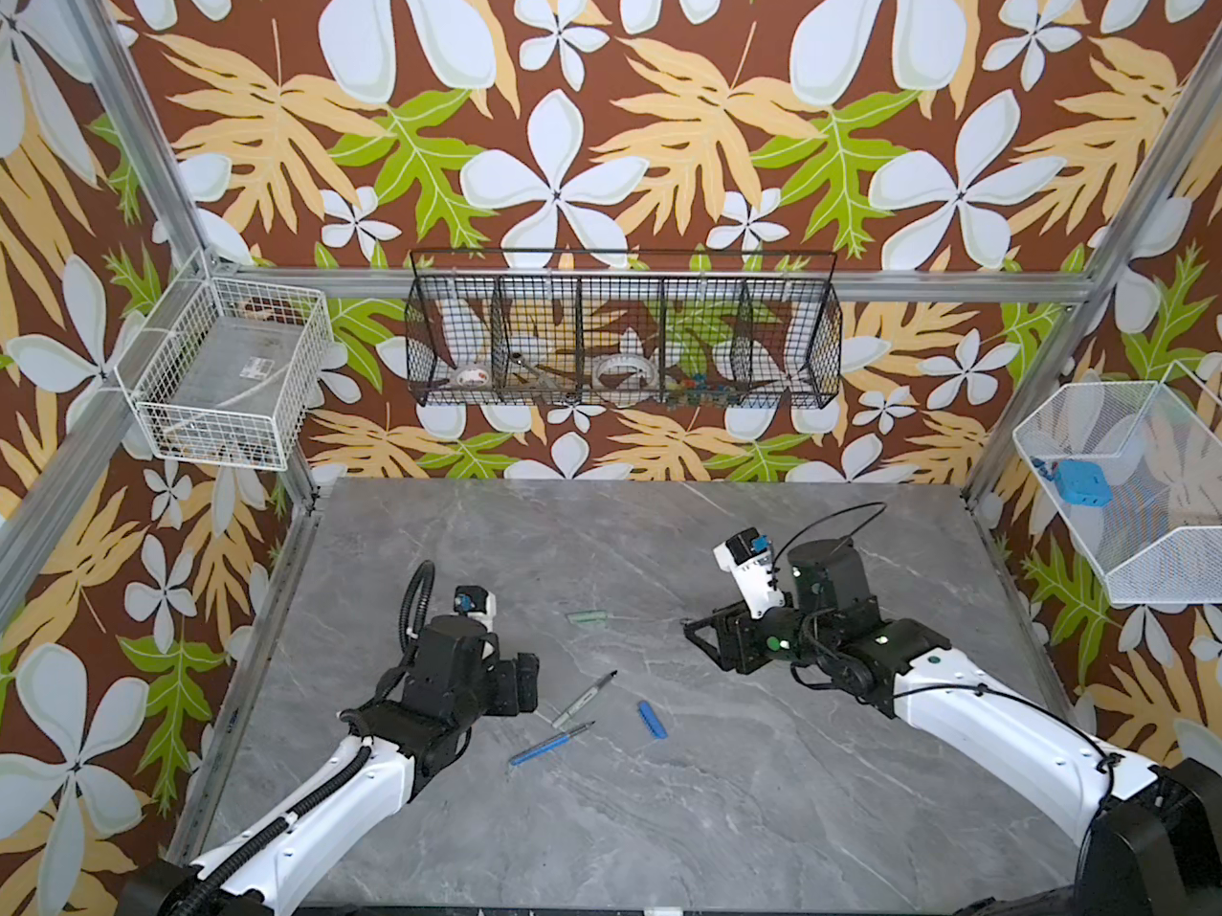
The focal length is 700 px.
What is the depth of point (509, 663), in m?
0.773
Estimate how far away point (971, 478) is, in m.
1.238
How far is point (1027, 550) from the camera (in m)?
1.122
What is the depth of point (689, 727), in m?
0.954
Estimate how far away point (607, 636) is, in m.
1.048
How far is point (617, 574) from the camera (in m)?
1.122
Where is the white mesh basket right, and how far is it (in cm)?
(1158, 480), 84.9 cm
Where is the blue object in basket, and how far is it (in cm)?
(1078, 482), 87.0 cm
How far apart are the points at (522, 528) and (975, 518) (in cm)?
80.5
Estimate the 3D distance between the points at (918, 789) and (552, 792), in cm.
47.0
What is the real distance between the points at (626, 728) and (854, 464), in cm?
63.0
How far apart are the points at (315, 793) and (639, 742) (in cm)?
49.8
